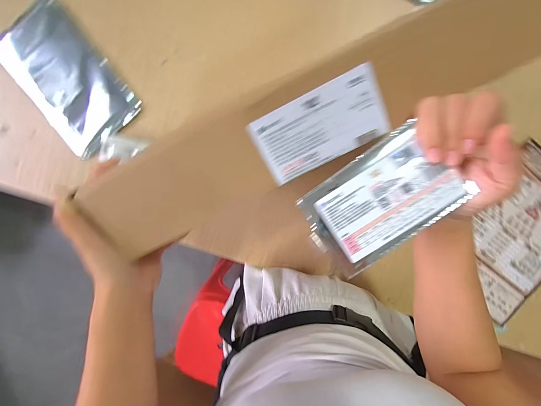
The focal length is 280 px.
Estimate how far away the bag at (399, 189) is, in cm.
21.5
